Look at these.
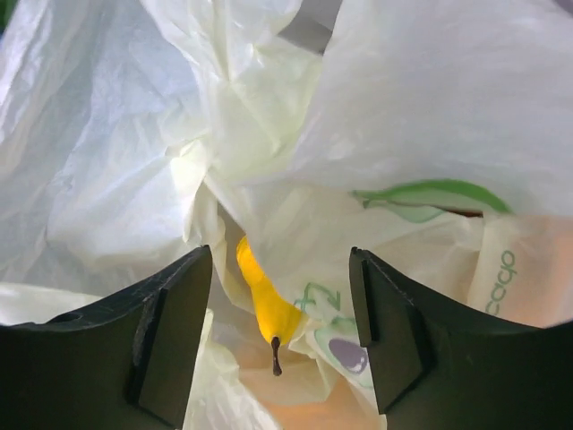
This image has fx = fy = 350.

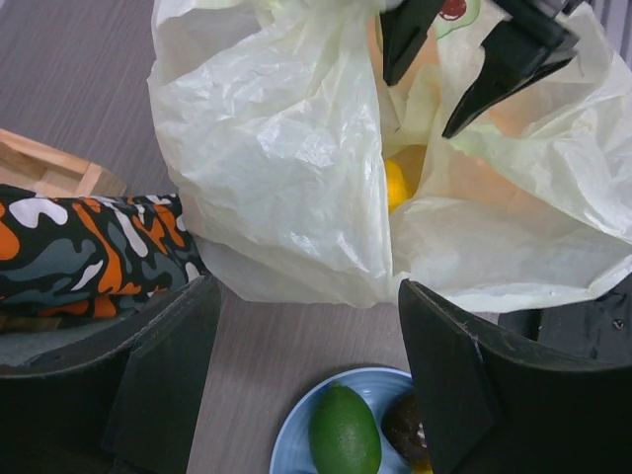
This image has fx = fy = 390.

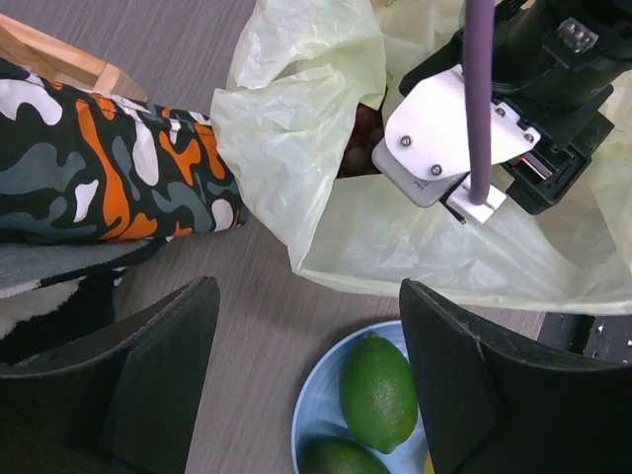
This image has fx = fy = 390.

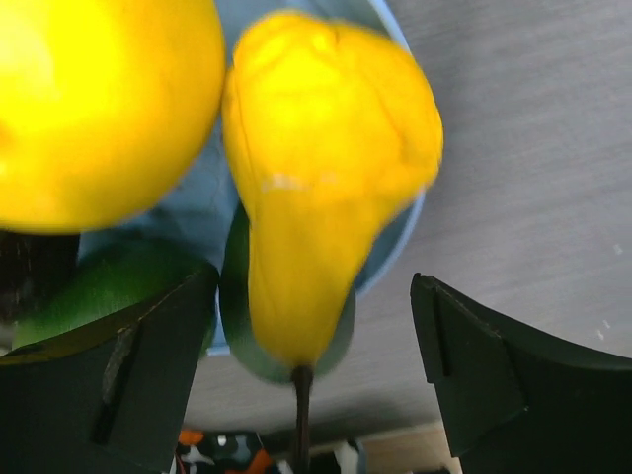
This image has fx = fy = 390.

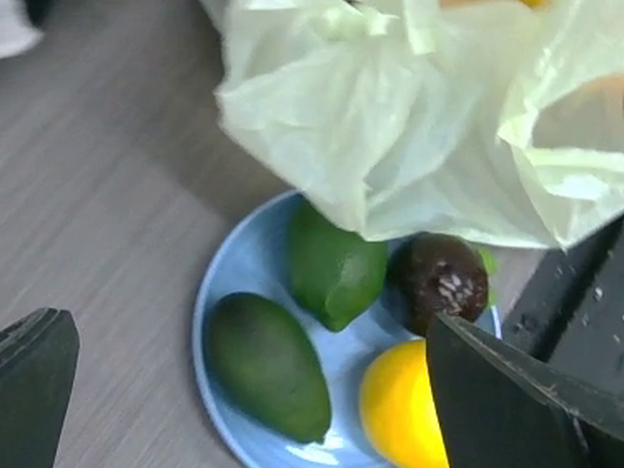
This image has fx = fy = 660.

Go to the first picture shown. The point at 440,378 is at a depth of three inches.
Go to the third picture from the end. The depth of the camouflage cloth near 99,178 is eight inches.
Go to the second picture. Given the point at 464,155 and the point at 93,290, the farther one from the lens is the point at 464,155.
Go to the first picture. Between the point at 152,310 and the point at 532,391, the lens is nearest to the point at 532,391.
